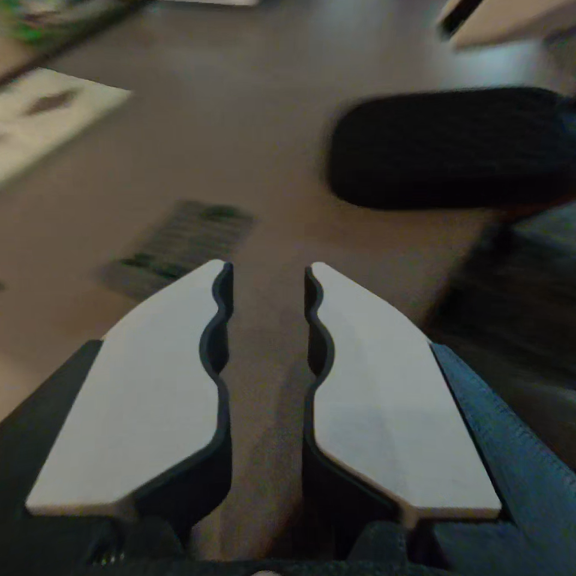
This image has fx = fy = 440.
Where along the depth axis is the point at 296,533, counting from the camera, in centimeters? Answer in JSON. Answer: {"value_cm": 19.5}
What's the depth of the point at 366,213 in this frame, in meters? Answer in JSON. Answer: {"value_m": 0.315}
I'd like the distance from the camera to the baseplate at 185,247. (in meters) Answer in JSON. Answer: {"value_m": 0.315}
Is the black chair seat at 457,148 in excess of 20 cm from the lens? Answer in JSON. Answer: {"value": true}
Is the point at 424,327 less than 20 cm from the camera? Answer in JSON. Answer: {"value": false}
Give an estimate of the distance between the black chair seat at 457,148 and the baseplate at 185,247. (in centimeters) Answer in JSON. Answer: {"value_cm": 20.4}
